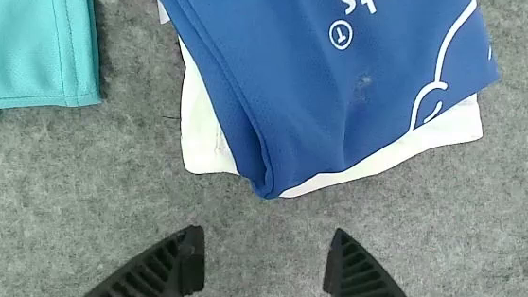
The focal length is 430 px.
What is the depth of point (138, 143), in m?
0.244
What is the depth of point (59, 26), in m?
0.221
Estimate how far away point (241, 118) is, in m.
0.161
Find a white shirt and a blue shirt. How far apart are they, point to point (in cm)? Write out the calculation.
White shirt: at (202, 132), depth: about 20.0 cm
Blue shirt: at (301, 57), depth: about 17.4 cm
Offset in the image plane: about 5.1 cm
Depth offset = 20.0 - 17.4 = 2.6 cm
Distance = sqrt(offset in the image plane^2 + depth offset^2) = sqrt(5.1^2 + 2.6^2) = 5.7 cm
